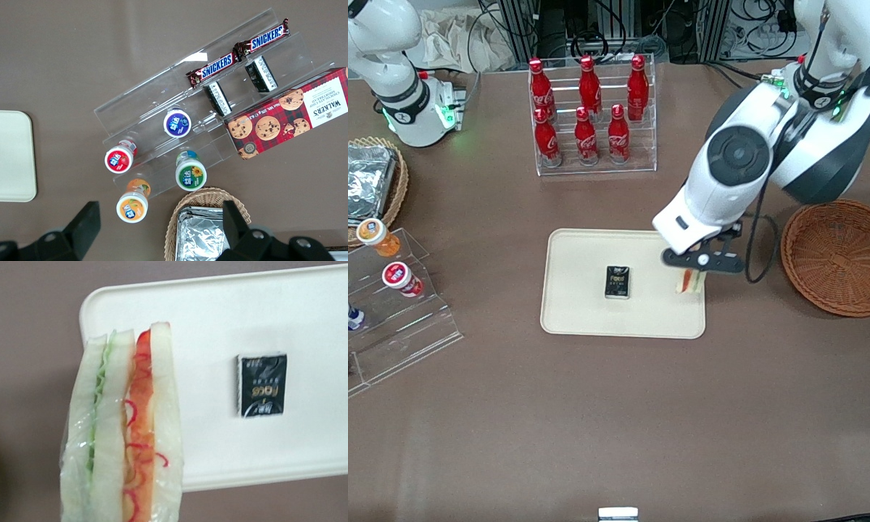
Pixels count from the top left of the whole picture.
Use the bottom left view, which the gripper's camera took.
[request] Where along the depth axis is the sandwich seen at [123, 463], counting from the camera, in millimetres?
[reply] The sandwich seen at [123, 463] is at a depth of 110 millimetres.
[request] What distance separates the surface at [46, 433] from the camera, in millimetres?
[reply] Relative to the camera, the surface at [46, 433] sits at a depth of 408 millimetres.
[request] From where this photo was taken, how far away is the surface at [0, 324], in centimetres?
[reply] The distance between the lens and the surface at [0, 324] is 37.3 centimetres.
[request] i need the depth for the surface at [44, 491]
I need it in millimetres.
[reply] In camera coordinates, the surface at [44, 491] has a depth of 427 millimetres.
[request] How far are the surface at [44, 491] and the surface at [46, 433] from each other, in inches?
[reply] The segment joining the surface at [44, 491] and the surface at [46, 433] has a length of 3.5 inches.
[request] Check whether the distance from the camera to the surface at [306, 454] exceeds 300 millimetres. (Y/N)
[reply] Y
